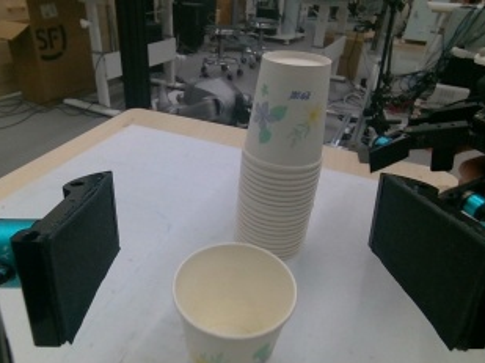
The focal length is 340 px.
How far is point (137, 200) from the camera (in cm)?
40.3
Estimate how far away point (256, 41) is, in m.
3.63
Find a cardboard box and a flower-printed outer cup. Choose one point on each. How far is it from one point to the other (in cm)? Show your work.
Cardboard box: pixel (47, 38), depth ≈ 213.6 cm
Flower-printed outer cup: pixel (286, 126), depth ≈ 26.2 cm
Difference in the image plane ≈ 142.1 cm
Depth difference = 213.6 - 26.2 = 187.4 cm
Total distance = √(difference in the image plane² + depth difference²) = √(142.1² + 187.4²) = 235.2 cm
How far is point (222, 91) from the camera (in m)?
1.95
